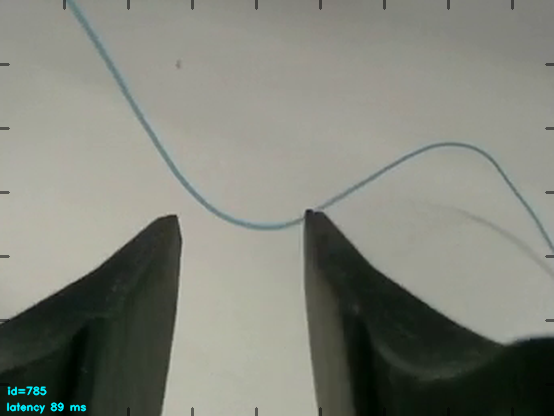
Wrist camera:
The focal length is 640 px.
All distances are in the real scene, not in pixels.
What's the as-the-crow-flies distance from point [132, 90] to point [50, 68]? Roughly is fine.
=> About 11cm.
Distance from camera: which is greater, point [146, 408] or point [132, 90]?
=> Point [132, 90].
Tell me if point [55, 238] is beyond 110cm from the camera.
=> No.
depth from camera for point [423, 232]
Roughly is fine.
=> About 44cm.
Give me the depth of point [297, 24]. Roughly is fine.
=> About 57cm.
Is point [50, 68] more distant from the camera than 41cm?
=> Yes.
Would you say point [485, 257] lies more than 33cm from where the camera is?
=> Yes.
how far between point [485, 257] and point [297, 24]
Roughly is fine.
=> About 27cm.
